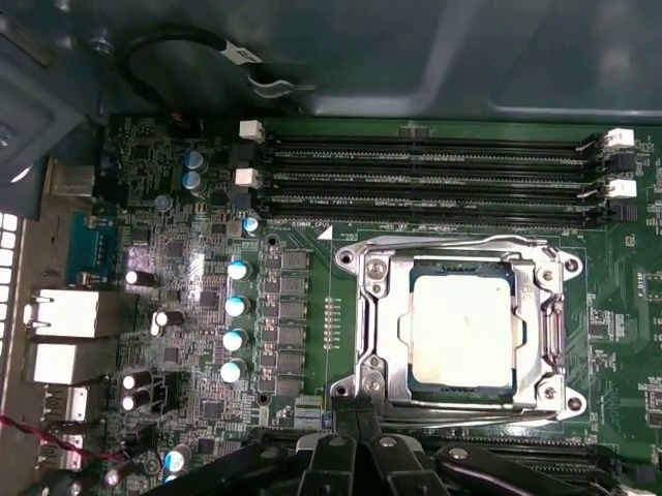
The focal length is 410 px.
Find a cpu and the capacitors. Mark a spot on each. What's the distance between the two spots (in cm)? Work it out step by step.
Cpu: pixel (461, 329), depth ~ 16.2 cm
Capacitors: pixel (236, 306), depth ~ 16.6 cm
Difference across the image ~ 9.0 cm
Depth difference = 16.6 - 16.2 = 0.4 cm
Straight-line distance = sqrt(difference across the image**2 + depth difference**2) = sqrt(9.0**2 + 0.4**2) = 9.0 cm
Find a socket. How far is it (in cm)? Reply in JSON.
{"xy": [363, 342], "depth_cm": 16.7}
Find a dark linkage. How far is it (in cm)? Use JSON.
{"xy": [342, 455], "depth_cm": 10.1}
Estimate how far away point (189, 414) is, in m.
0.170
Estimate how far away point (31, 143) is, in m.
0.127
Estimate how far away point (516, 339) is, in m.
0.162
